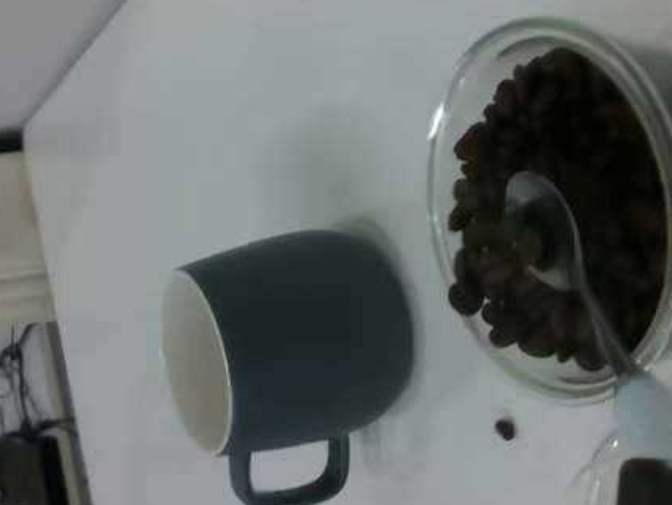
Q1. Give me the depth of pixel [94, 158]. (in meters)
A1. 0.757

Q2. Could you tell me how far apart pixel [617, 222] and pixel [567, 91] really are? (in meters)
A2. 0.031

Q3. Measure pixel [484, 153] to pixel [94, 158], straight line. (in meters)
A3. 0.564

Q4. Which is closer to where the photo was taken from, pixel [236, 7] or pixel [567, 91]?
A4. pixel [567, 91]

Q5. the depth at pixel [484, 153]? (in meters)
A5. 0.243

